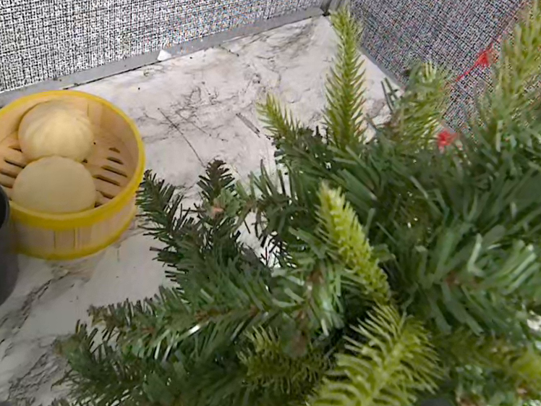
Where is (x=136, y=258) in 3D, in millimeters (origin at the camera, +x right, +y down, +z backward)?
(-138, 51, -485)

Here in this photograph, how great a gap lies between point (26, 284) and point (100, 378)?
0.220 metres

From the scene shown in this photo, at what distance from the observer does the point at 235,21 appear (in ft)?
2.490

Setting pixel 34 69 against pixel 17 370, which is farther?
pixel 34 69

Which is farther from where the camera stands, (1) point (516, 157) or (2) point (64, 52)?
(2) point (64, 52)

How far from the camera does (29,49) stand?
0.551m

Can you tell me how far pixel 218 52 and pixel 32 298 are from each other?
42.5 centimetres

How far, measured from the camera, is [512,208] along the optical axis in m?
0.176

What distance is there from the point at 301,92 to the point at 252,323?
1.723ft

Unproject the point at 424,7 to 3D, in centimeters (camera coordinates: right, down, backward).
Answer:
(23.9, -29.4, -78.5)

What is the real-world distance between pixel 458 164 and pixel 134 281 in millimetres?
351

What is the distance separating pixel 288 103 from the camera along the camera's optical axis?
68.6cm

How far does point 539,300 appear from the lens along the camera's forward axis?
0.542ft

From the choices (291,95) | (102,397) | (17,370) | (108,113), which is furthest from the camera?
(291,95)

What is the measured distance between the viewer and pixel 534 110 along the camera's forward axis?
19.1 centimetres

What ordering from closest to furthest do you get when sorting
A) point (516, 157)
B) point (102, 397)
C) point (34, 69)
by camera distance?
1. point (516, 157)
2. point (102, 397)
3. point (34, 69)

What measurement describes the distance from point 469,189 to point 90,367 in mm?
201

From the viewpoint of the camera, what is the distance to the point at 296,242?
18.9cm

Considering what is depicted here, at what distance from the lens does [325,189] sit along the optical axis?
147mm

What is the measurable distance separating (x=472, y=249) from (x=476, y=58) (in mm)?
680

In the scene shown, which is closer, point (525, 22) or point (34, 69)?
point (525, 22)

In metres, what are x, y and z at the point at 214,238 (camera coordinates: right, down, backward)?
(-0.034, 0.019, -0.287)

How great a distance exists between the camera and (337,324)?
0.176m
